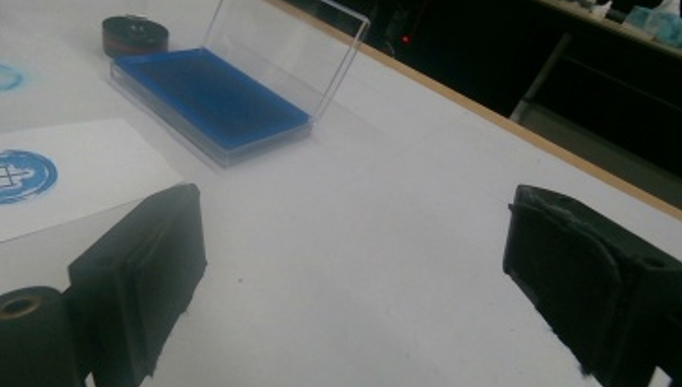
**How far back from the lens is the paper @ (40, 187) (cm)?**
20.1

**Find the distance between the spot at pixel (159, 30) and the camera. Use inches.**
13.5

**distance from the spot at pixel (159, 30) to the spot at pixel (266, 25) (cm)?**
9.4

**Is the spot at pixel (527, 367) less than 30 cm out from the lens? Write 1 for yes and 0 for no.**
1

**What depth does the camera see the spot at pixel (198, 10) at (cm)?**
47.7

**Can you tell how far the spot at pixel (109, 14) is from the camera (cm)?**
39.3

